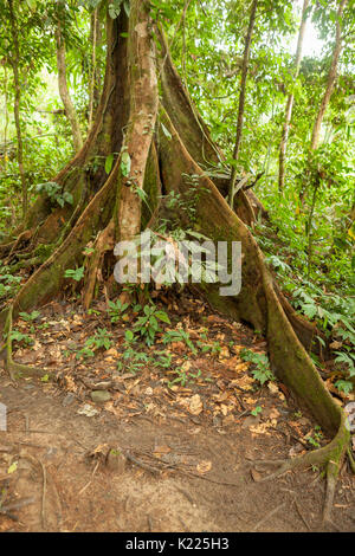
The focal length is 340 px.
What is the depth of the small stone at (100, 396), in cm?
272.9
